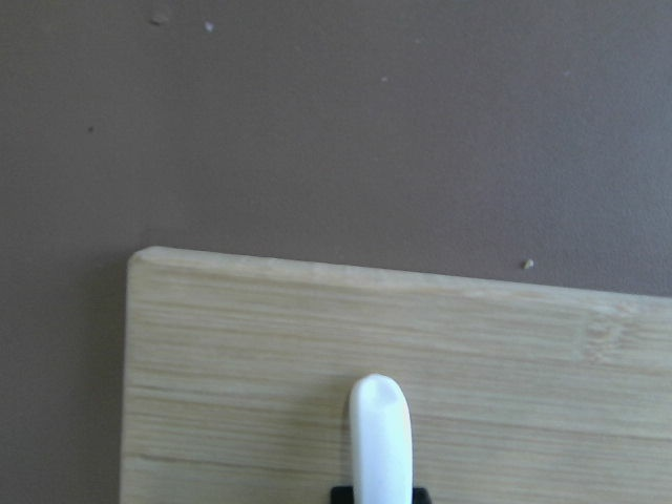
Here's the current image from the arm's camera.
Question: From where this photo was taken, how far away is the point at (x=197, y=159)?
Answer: 15.5cm.

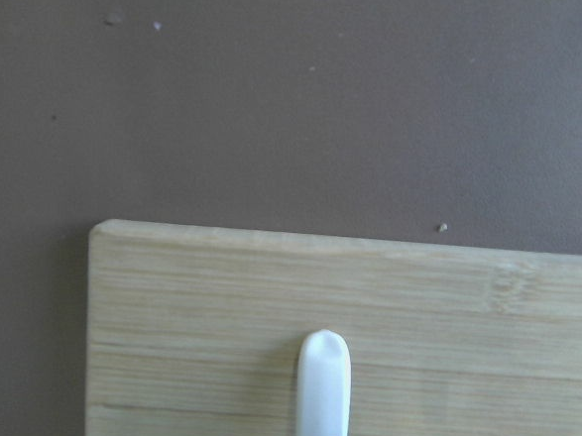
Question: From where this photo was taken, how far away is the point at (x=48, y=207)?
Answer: 16.7cm.

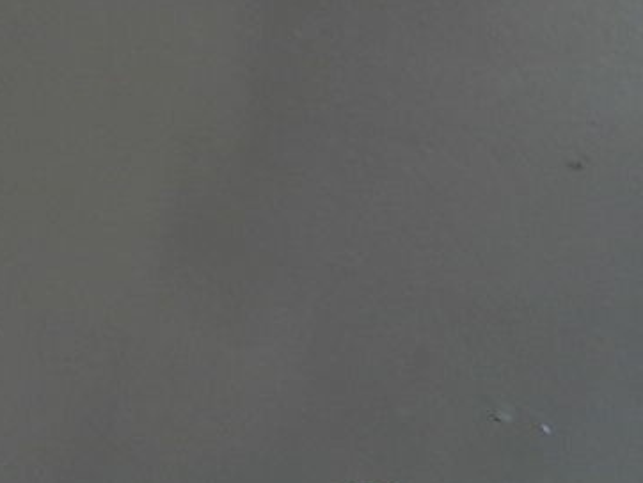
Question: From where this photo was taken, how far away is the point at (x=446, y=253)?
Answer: 29.9cm.

